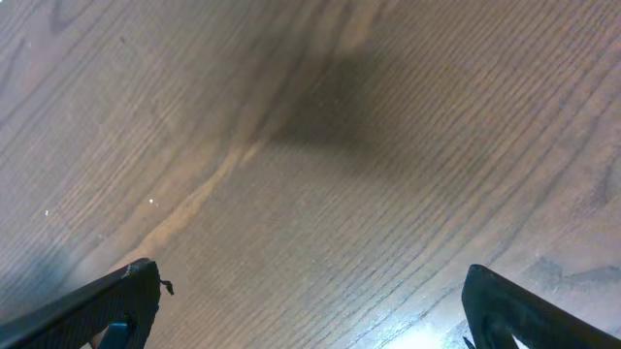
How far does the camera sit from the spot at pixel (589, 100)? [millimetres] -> 187
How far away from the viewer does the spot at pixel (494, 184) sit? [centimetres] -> 19.8
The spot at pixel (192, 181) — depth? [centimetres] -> 26.1
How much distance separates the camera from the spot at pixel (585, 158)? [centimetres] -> 18.6
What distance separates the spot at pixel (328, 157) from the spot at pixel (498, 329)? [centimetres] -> 16.1
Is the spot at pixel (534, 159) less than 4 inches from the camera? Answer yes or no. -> no
